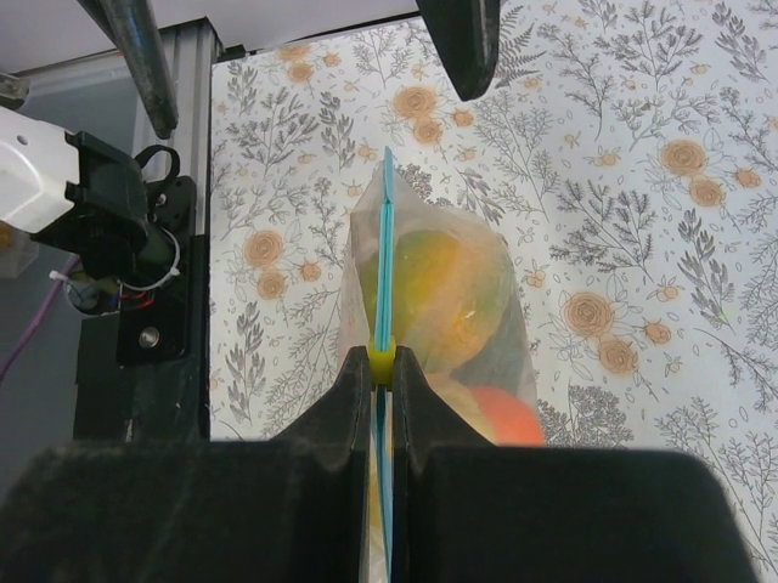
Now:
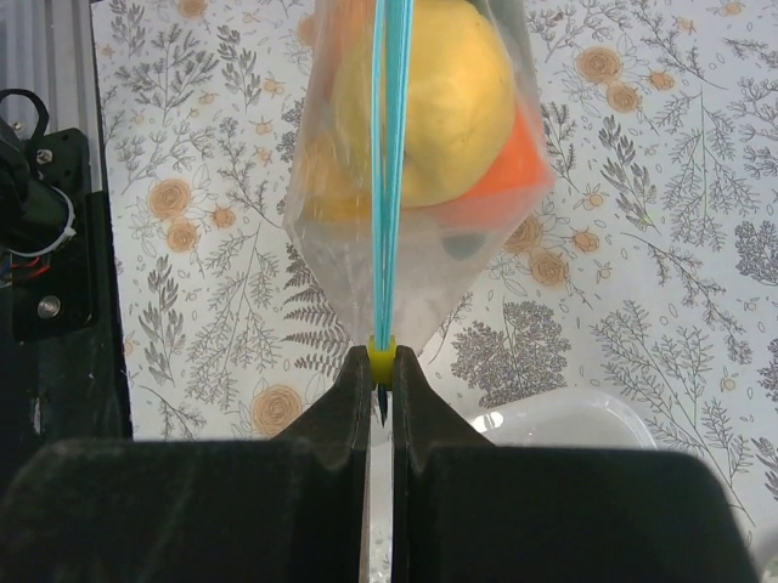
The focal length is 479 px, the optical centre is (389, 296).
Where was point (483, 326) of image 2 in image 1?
[547, 405]
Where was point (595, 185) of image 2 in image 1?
[670, 277]
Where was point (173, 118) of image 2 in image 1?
[273, 174]
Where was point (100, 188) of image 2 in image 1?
[202, 232]
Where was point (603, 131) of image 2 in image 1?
[683, 224]
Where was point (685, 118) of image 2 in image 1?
[769, 218]
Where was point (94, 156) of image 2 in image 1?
[200, 201]
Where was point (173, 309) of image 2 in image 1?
[256, 352]
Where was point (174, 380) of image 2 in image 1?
[251, 420]
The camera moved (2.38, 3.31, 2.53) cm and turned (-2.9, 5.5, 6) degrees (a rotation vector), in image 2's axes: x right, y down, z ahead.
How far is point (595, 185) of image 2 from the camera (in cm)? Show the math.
Match in image 1: (670, 277)
Lens distortion: small
Corrected for the turn = (670, 277) rotated by (2.9, -5.5, -6) degrees = (608, 229)
Parallax in y = 229 - 185 = 44 px
Pixels from centre = 229 - 296 = -67 px
Depth = (focal length × move down - pixels from centre × move ahead) / parallax = (479 × 3.31 - (-67) × 2.53) / 44 = (1585.49 - (-169.51)) / 44 = 1755 / 44 = 39.9 cm
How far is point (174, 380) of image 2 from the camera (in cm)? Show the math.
Match in image 1: (251, 420)
Lens distortion: small
Corrected for the turn = (251, 420) rotated by (2.9, -5.5, -6) degrees = (215, 414)
Parallax in x = 215 - 174 = 41 px
Pixels from centre = 215 - 389 = -174 px
Depth = (focal length × move right - pixels from centre × move ahead) / parallax = (479 × 2.38 - (-174) × 2.53) / 41 = (1140.02 - (-440.22)) / 41 = 1580.24 / 41 = 38.5 cm
